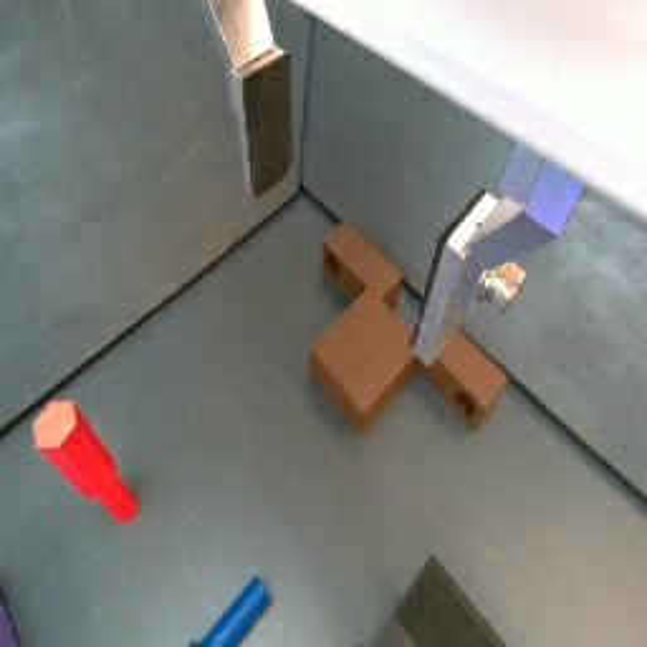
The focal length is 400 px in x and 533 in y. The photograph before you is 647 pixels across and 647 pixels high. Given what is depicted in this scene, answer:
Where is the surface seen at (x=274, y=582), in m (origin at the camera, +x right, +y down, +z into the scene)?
(-0.028, 0.129, 0.264)

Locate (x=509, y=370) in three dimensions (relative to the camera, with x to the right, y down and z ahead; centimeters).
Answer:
(16.3, 2.8, 33.2)

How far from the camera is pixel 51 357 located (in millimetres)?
320

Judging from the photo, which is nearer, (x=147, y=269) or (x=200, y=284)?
(x=147, y=269)

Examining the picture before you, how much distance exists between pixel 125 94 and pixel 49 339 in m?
0.17

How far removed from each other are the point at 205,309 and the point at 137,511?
143 mm

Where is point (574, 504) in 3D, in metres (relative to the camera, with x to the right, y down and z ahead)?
(0.191, 0.099, 0.289)

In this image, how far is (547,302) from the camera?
12.56 inches

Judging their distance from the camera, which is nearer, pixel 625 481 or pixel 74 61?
pixel 625 481

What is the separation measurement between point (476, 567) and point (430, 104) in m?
0.30

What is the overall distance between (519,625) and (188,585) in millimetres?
218

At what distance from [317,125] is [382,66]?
81 millimetres

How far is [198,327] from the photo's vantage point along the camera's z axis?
1.182 ft

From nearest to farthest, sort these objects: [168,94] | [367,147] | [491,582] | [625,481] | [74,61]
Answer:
1. [491,582]
2. [625,481]
3. [74,61]
4. [168,94]
5. [367,147]

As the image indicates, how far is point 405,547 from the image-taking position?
0.28 m

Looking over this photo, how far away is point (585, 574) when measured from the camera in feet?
0.88

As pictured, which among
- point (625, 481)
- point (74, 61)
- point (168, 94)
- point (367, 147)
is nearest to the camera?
point (625, 481)

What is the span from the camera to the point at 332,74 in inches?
16.69

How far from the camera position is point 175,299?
37.4cm

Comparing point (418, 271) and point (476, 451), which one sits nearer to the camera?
point (476, 451)

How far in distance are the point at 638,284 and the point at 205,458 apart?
0.34 meters

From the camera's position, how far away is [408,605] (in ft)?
0.80

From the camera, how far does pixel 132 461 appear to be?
11.89 inches
